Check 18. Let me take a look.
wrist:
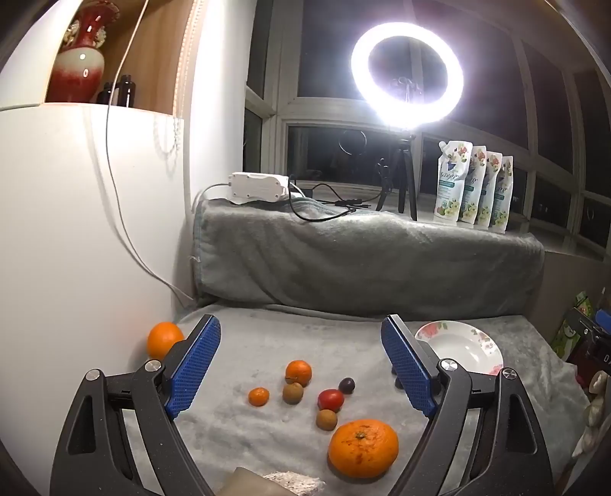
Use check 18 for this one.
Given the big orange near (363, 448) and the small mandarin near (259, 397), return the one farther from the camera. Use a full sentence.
Of the big orange near (363, 448) and the small mandarin near (259, 397), the camera is farther from the small mandarin.
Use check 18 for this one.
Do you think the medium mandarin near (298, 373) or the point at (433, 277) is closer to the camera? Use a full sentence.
Of the medium mandarin near (298, 373) and the point at (433, 277), the camera is closer to the medium mandarin near (298, 373).
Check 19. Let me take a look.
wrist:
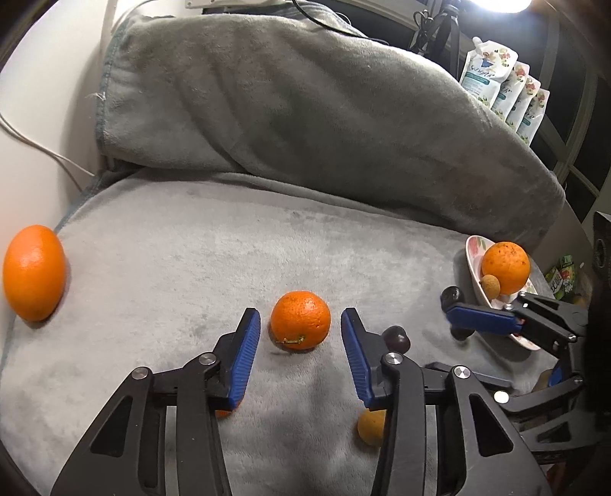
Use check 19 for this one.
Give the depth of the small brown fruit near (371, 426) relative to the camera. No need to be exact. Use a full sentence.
Along the camera's viewing axis, the small brown fruit near (371, 426) is 100 millimeters out.
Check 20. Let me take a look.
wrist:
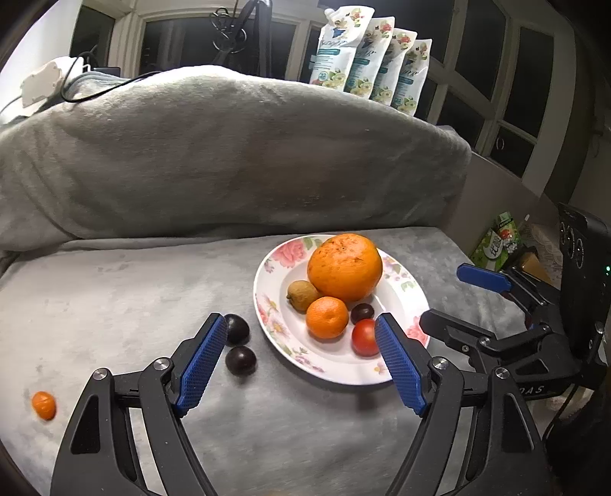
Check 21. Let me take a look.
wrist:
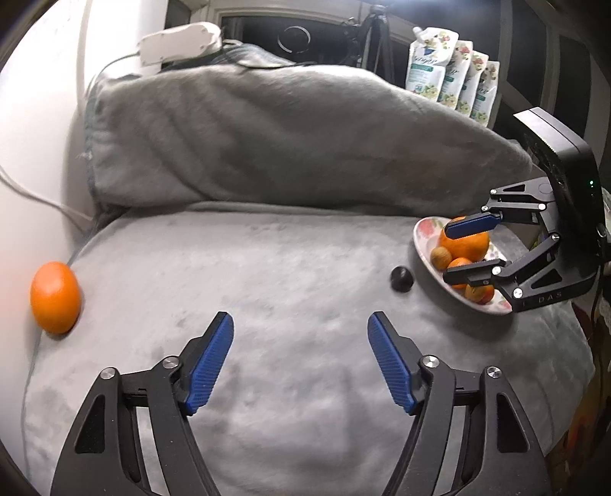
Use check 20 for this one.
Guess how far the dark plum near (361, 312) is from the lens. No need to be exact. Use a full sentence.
Measured from the camera, the dark plum near (361, 312) is 213 millimeters away.
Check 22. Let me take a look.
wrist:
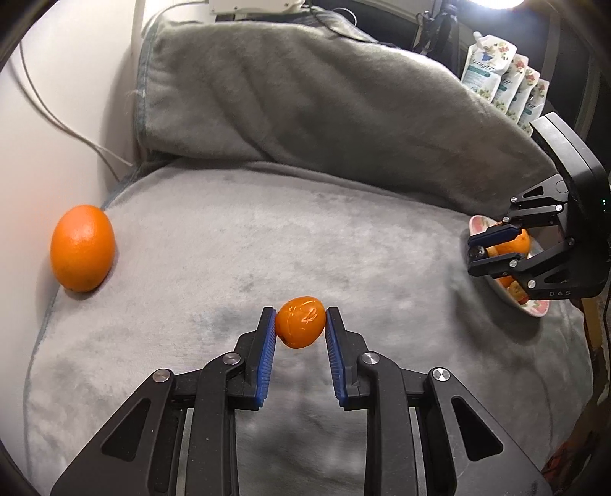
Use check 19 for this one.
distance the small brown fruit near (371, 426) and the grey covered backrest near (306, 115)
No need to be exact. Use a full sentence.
The distance from the small brown fruit near (371, 426) to the grey covered backrest near (306, 115) is 252 millimeters.
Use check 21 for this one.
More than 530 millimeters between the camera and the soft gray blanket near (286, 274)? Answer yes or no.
no
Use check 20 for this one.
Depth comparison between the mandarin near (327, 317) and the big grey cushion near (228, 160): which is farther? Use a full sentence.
Of the mandarin near (327, 317) and the big grey cushion near (228, 160), the one farther from the camera is the big grey cushion.
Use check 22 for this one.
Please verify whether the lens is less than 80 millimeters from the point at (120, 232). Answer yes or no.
no
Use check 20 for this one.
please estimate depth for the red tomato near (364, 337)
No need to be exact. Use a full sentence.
The z-distance from the camera to the red tomato near (364, 337) is 182 millimeters.
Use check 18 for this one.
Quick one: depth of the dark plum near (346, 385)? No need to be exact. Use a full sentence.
The dark plum near (346, 385) appears at a camera distance of 279 millimeters.
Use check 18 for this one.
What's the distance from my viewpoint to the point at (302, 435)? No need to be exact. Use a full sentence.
The z-distance from the camera to the point at (302, 435) is 216 millimeters.
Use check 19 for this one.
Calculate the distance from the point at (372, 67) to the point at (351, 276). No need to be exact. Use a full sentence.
Taking depth into account, the point at (372, 67) and the point at (351, 276) are 197 millimeters apart.
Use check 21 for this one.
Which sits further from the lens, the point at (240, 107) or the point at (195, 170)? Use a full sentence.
Of the point at (195, 170) and the point at (240, 107), the camera is farther from the point at (195, 170).
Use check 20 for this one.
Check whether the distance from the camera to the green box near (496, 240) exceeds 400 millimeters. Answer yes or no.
yes
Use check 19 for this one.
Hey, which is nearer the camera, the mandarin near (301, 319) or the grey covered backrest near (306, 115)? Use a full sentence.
Comparing how far the mandarin near (301, 319) and the grey covered backrest near (306, 115) are from the camera, the nearer is the mandarin.
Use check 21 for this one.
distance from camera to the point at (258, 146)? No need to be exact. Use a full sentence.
In camera coordinates, the point at (258, 146) has a depth of 254 millimeters.
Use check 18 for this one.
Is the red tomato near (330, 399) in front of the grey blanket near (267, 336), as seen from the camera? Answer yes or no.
yes
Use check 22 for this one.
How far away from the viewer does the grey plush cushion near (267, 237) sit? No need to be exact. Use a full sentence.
The distance from the camera to the grey plush cushion near (267, 237) comes out to 209 millimeters.
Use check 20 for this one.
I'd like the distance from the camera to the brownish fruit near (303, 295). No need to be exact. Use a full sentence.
The brownish fruit near (303, 295) has a depth from the camera of 212 millimeters.
